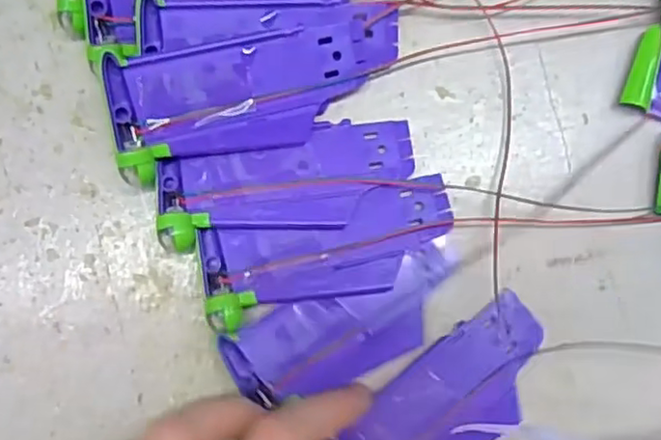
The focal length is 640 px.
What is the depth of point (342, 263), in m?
0.22
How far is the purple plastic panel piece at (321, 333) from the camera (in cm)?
22.7
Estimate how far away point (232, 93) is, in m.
0.21
